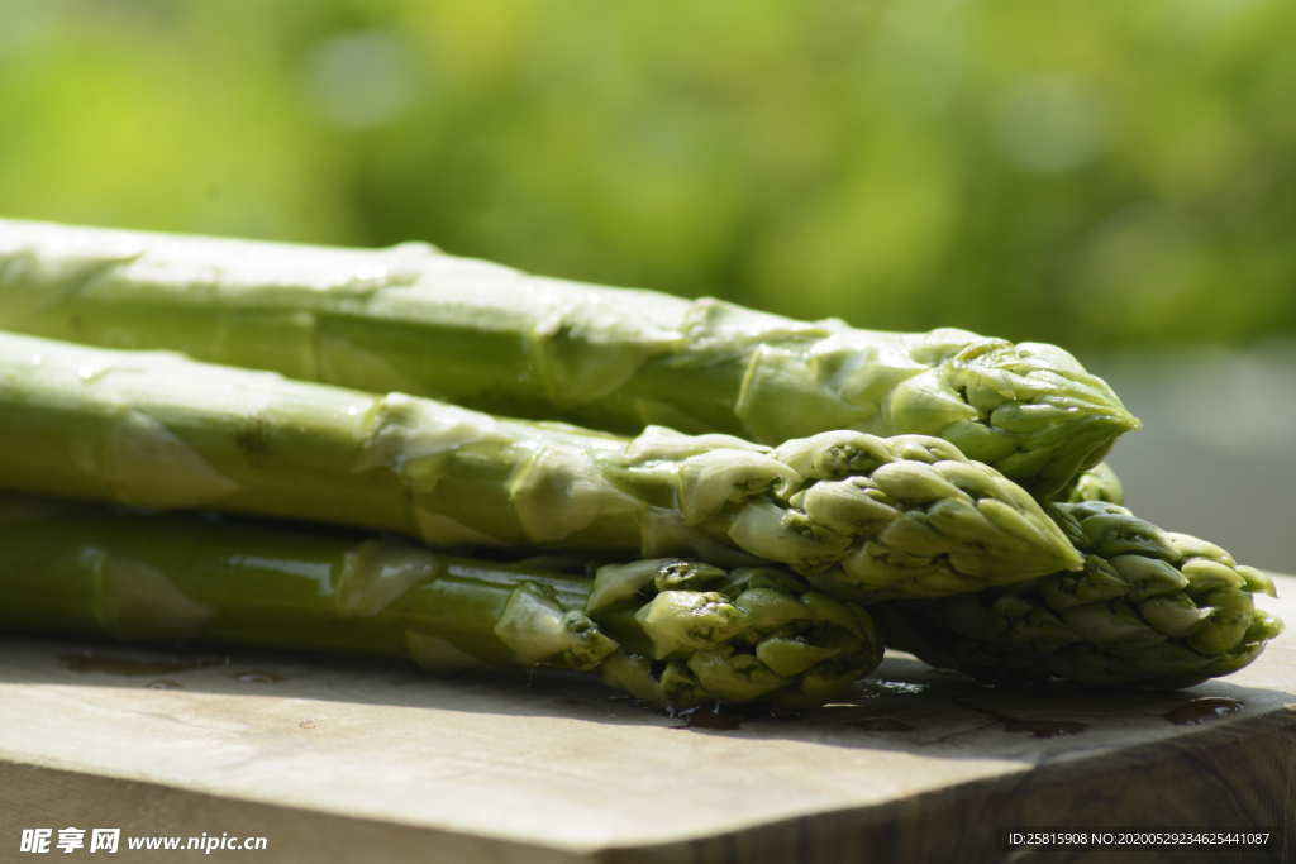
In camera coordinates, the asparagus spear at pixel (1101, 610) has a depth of 21.6 cm.
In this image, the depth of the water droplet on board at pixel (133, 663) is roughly 23.9 cm.
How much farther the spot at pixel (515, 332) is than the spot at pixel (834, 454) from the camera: 3.2 cm.
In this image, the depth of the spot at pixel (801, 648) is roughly 21.1 cm.
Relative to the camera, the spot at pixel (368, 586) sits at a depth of 23.5 cm.
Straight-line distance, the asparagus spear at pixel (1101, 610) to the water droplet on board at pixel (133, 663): 10.6 cm.
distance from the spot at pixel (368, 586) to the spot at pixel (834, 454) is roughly 5.6 cm
